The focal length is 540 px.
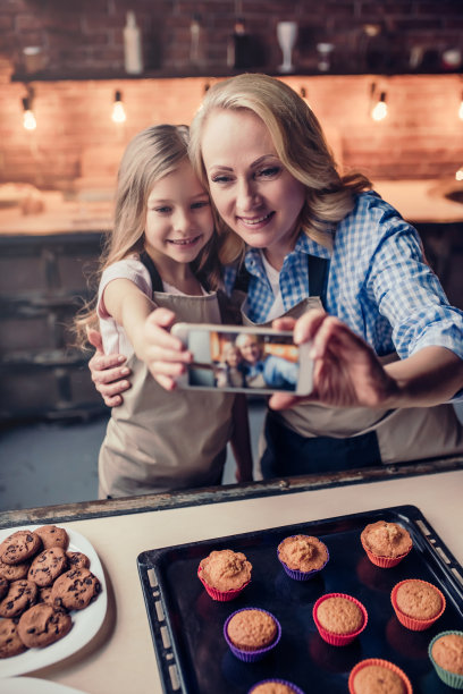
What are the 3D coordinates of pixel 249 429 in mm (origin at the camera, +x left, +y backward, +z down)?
(-46, -1417, 215)

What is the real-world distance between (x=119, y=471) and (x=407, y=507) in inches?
24.7

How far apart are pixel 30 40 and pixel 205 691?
3.06 m

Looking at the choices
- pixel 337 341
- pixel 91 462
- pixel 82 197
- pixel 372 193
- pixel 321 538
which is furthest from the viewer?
pixel 82 197

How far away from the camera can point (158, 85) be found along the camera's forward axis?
113 inches

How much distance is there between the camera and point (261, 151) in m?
1.01

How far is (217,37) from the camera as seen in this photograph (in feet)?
9.54

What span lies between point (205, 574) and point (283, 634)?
15cm

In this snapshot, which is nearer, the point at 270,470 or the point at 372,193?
the point at 372,193

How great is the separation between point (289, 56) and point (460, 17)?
3.37 feet

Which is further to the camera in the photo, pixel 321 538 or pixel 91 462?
pixel 91 462

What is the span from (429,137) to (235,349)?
118 inches

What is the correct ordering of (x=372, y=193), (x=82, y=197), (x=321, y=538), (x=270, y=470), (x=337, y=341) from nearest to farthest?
1. (x=337, y=341)
2. (x=321, y=538)
3. (x=372, y=193)
4. (x=270, y=470)
5. (x=82, y=197)

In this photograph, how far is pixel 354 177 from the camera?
1.17 m

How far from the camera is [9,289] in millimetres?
2439

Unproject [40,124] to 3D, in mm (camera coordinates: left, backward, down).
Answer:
(1038, -2939, -1210)

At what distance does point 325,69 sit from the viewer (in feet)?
9.62

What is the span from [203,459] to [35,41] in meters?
2.58

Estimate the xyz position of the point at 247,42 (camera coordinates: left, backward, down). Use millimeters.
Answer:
(-86, -2824, -1589)

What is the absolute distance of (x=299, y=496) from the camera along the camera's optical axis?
1079 mm

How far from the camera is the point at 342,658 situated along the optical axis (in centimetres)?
77

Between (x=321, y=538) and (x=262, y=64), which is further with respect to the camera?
(x=262, y=64)

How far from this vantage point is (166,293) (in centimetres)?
113
